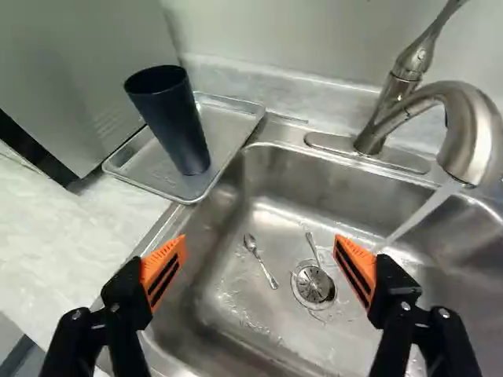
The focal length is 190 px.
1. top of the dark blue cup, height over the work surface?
16.7cm
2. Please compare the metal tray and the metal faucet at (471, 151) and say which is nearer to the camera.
The metal faucet
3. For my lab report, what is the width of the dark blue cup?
7.6cm
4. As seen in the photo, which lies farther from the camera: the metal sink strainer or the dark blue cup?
The metal sink strainer
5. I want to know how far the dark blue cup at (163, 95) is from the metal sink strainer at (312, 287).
49.2cm
